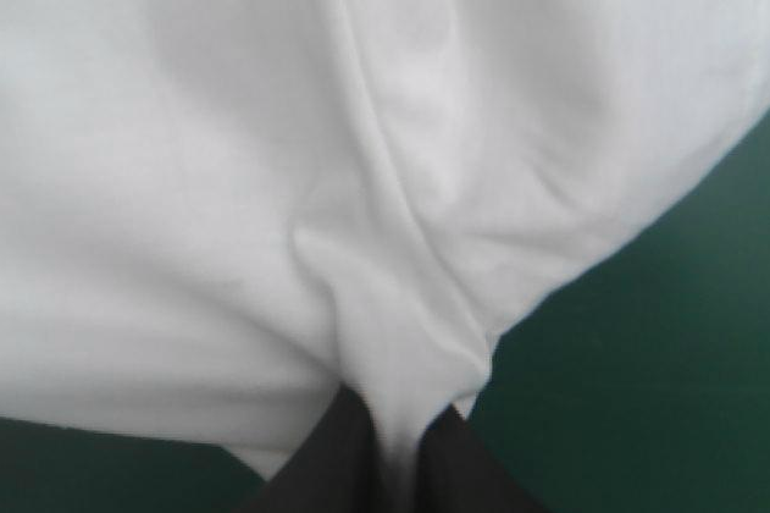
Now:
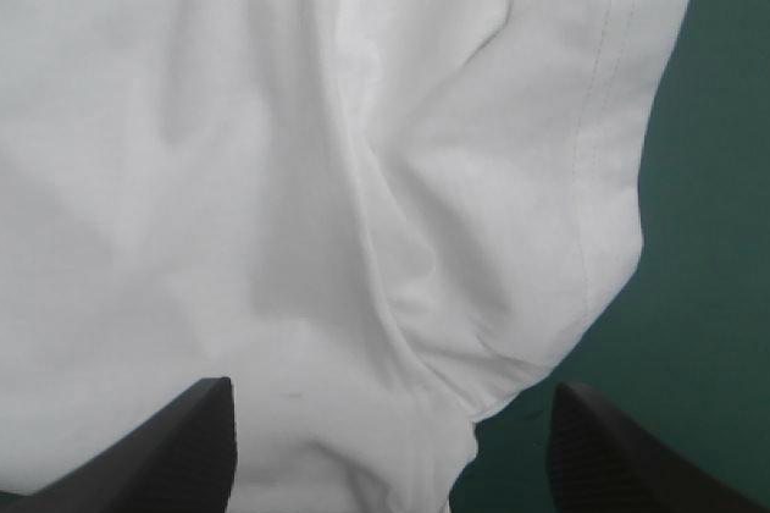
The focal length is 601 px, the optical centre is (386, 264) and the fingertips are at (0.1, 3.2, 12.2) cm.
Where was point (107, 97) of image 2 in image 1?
out of view
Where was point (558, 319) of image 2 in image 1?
[690, 133]
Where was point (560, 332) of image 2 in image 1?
[686, 160]
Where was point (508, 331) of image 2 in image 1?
[596, 157]
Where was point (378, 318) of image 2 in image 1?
[355, 133]
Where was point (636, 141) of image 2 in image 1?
out of view
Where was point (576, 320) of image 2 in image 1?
[717, 135]
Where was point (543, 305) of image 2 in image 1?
[672, 102]
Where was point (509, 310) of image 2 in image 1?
[606, 113]
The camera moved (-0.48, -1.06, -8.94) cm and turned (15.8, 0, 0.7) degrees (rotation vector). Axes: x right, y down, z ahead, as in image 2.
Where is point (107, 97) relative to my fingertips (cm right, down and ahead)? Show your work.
Match in image 1: out of view, so can't triangulate
Depth ≈ 20.9 cm
Right of the camera = (x − centre x) × depth ÷ focal length = (107 − 386) × 20.9 ÷ 601 = -9.7 cm
Down from the camera = (y − centre y) × depth ÷ focal length = (97 − 264) × 20.9 ÷ 601 = -5.8 cm
From the fingertips = (right, down, depth) − fingertips = (-9.7, -5.8, 20.9) − (0.1, 3.2, 12.2) = (-9.8, -9.0, 8.7) cm
Between the fingers? no
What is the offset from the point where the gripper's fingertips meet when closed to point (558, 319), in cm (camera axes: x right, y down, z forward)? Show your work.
Match in image 1: (690, 133)
Lens distortion: small
Without the rotation = (690, 133) rotated by (-15.8, 0, -0.7) degrees = (683, 297)
Disparity in x = 683 − 558 = 125 px
Pixels from centre = 683 − 386 = 297 px
Depth = (focal length × move right − pixels from centre × move ahead) ÷ disparity = (601 × (-0.48) − 297 × (-8.94)) ÷ 125 = (-288.48 − (-2655.18)) ÷ 125 = 2366.7 ÷ 125 = 18.9 cm
Right of the camera = (x − centre x) × depth ÷ focal length = (558 − 386) × 18.9 ÷ 601 = 5.4 cm
Down from the camera = (y − centre y) × depth ÷ focal length = (319 − 264) × 18.9 ÷ 601 = 1.7 cm
From the fingertips = (right, down, depth) − fingertips = (5.4, 1.7, 18.9) − (0.1, 3.2, 12.2) = (5.3, -1.5, 6.7) cm
Between the fingers? no
